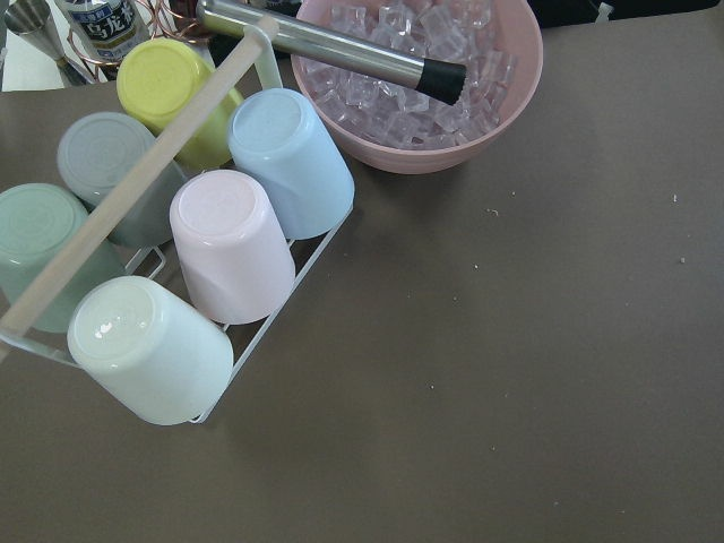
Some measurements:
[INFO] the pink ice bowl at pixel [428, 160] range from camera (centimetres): 41.2
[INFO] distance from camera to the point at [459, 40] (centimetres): 46.3
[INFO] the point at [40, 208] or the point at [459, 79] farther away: point at [459, 79]
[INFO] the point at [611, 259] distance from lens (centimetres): 46.1
